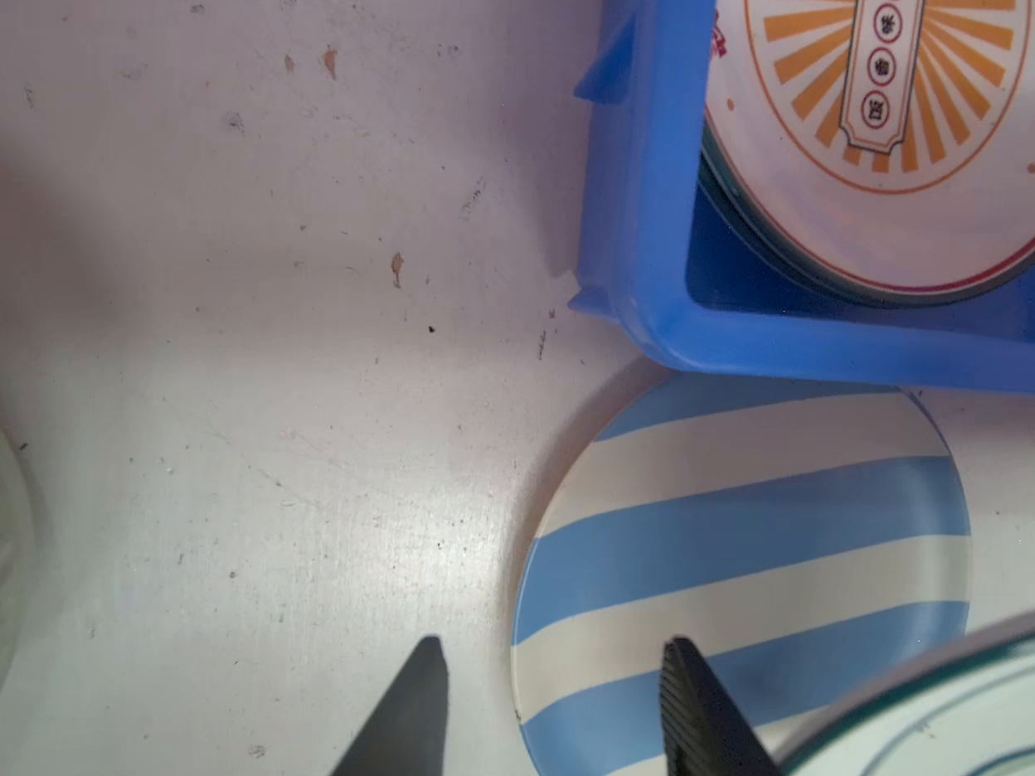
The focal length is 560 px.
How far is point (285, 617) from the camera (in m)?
0.193
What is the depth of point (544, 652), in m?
0.212
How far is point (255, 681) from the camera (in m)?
0.194
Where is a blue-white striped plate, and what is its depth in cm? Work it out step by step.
Pixel: (758, 522)
Endpoints: (523, 735), (926, 416)
Span in the image = sqrt((926 - 523)^2 + (735 - 416)^2) = 514 px
Actual span ≈ 20.4 cm
Depth = focal length * actual span / span in the image = 560 * 20.4 / 514 = 22.2 cm
